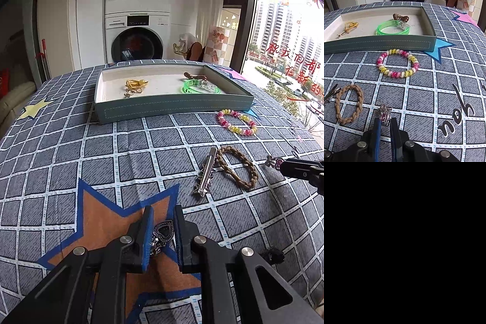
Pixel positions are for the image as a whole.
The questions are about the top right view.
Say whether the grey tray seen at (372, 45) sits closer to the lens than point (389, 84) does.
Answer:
no
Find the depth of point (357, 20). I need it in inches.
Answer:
roughly 13.3 in
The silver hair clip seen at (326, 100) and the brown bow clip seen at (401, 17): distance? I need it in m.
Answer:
roughly 0.289 m
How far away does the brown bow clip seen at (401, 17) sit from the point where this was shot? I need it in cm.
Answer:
roughly 30.4 cm
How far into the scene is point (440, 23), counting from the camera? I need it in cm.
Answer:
roughly 32.2 cm
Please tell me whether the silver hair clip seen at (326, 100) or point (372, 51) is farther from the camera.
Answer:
point (372, 51)
